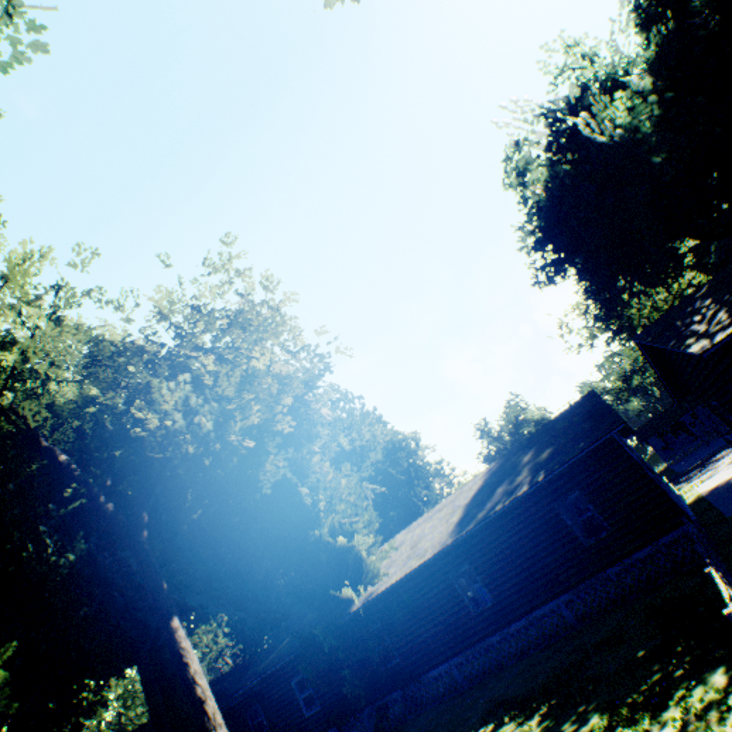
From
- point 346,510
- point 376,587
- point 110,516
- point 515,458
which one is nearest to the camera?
point 110,516

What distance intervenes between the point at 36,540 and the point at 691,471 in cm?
4831

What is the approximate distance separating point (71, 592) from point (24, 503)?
467cm

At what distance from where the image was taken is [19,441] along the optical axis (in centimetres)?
1541

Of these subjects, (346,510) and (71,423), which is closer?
(71,423)

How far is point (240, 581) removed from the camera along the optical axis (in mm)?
19823

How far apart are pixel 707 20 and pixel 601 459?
20.1 metres

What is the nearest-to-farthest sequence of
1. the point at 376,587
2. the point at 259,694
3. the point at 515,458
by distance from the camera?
1. the point at 376,587
2. the point at 515,458
3. the point at 259,694

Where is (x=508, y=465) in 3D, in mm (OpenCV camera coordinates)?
(6240, 4488, 20162)

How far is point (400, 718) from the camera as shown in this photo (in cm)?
1900

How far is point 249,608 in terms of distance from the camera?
19066 mm

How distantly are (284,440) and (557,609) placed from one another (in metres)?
14.0

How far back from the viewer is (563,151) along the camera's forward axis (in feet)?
101

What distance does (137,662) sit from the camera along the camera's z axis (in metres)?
17.4

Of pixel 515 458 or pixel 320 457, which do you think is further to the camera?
pixel 320 457

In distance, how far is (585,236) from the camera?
28250 millimetres

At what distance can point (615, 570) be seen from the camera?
15198mm

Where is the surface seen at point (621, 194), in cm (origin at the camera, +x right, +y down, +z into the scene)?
(1462, -979, 2712)

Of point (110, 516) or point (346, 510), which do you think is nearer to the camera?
point (110, 516)

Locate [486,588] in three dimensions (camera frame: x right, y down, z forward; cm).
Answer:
(455, 852, 1709)

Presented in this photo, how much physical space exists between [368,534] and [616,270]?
21002mm

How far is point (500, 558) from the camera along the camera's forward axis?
17.0 meters

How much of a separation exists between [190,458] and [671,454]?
232ft
